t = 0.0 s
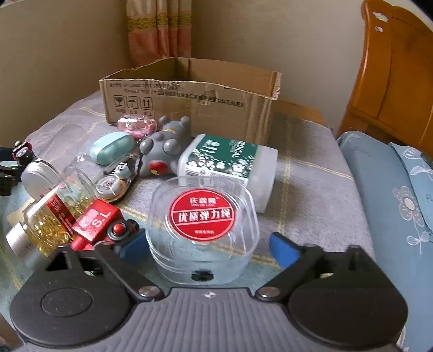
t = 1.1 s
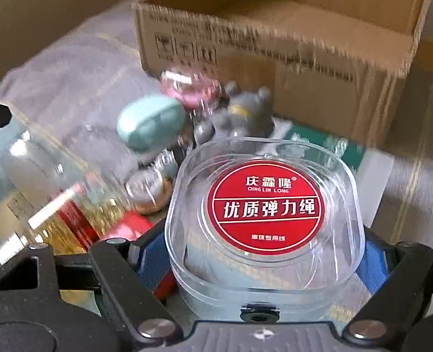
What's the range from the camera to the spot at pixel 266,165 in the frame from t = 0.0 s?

About 17.2 cm.

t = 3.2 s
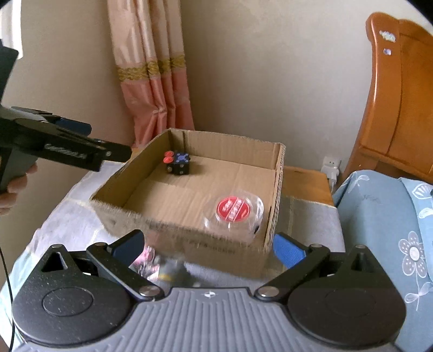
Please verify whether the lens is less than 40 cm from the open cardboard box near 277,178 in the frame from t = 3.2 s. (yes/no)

Yes

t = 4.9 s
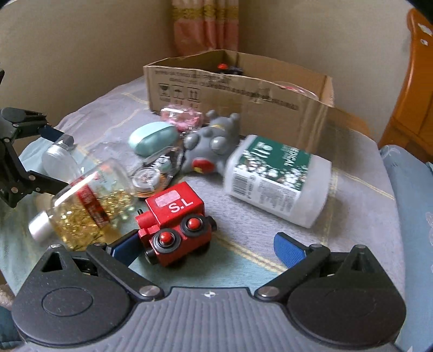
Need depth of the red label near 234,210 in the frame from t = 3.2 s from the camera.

I'd say 26.7 cm.

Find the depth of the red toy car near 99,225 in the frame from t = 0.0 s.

I'd say 12.7 cm.

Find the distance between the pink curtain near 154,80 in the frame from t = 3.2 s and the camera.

58.4 cm, roughly.

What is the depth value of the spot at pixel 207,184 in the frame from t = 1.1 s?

Somewhere near 13.1 cm.

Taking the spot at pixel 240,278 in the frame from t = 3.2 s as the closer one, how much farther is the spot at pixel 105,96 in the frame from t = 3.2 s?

That's about 36.5 cm.

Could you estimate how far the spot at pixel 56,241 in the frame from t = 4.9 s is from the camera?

Depth: 11.2 cm.

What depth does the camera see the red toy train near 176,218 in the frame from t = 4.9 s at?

12.7 cm or so.

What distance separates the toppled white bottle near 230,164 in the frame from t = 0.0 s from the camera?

16.9 cm from the camera.

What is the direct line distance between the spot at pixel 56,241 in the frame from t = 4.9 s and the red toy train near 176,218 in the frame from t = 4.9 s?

It comes to 9.4 cm.

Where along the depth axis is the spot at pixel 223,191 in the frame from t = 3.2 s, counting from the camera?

Estimated at 36.4 cm.

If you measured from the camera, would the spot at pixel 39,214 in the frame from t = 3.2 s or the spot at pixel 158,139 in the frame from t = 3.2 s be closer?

That would be the spot at pixel 158,139 in the frame from t = 3.2 s.

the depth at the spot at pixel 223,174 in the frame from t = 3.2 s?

It's 40.3 cm away.

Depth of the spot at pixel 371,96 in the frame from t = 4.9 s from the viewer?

Maybe 59.2 cm.

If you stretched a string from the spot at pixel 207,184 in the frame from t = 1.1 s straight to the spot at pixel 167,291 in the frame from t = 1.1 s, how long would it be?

Somewhere around 10.1 cm.

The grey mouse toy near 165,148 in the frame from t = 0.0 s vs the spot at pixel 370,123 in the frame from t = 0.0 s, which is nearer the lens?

That would be the grey mouse toy near 165,148 in the frame from t = 0.0 s.

